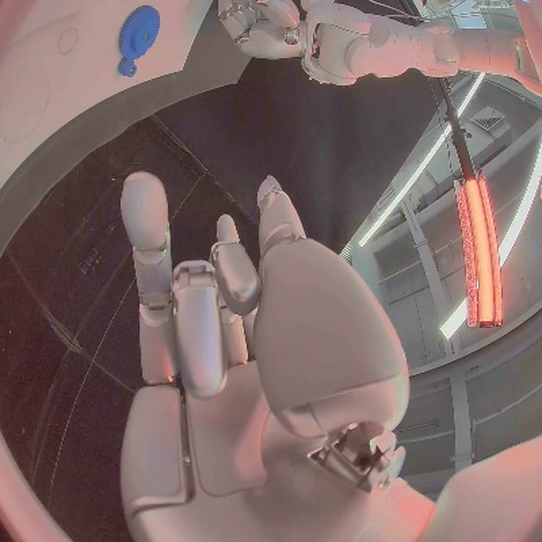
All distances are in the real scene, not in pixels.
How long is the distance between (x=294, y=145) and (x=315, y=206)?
0.357 meters

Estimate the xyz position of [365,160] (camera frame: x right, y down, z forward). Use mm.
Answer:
(610, -565, 994)

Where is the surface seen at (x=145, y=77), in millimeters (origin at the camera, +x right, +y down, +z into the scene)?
(-209, -242, 186)

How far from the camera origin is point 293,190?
1.045 m

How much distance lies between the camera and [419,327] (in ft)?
6.488

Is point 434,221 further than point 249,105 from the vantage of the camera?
Yes

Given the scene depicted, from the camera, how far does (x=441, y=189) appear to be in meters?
2.145

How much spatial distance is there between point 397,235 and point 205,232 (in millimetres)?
2863

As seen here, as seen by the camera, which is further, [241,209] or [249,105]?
[241,209]

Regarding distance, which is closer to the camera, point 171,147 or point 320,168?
point 171,147

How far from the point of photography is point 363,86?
734 millimetres

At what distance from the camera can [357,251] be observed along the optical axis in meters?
2.498

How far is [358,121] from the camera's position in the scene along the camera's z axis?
2.794 feet

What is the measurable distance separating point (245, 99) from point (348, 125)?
1.963 ft

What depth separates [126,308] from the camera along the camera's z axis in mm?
555

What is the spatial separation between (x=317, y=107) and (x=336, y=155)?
0.865 feet

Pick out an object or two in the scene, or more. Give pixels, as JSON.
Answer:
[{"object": "board", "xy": [42, 48]}, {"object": "knob", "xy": [137, 27]}]

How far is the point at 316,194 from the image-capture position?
108.8 cm
